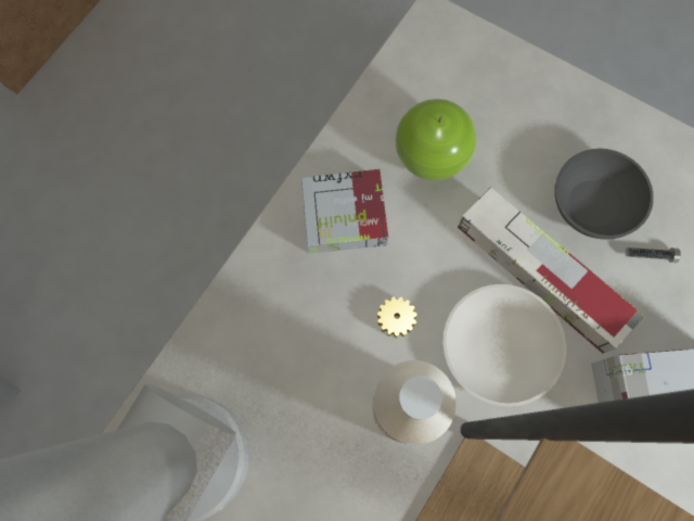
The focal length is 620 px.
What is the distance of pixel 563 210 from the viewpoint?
62.1 centimetres

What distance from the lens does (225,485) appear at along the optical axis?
55.7cm

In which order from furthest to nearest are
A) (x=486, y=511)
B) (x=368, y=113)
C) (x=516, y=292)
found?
1. (x=368, y=113)
2. (x=516, y=292)
3. (x=486, y=511)

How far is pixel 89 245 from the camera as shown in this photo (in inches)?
63.63

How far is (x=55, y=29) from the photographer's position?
1734mm

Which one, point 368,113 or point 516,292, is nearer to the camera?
point 516,292

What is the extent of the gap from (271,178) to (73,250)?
547 millimetres

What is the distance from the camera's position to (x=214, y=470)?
0.504 metres

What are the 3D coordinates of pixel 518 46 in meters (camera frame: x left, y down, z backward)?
(-0.197, -0.245, -0.712)

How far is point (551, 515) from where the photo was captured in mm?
319

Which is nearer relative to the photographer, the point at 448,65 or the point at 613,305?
the point at 613,305

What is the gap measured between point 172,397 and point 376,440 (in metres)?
0.198

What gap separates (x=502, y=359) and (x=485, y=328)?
1.37 inches

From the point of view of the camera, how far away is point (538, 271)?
0.601 metres

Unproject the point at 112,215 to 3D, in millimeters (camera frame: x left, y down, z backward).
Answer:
(619, -119, -1638)

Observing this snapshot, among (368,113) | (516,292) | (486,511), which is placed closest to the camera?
(486,511)

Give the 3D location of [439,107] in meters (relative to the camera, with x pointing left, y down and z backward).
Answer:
(-0.091, -0.150, -0.610)

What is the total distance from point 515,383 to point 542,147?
25.9 centimetres

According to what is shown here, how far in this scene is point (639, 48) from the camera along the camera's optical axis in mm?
1731

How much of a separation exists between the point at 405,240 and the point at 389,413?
0.754 ft

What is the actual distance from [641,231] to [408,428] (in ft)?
1.164

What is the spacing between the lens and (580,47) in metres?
1.737
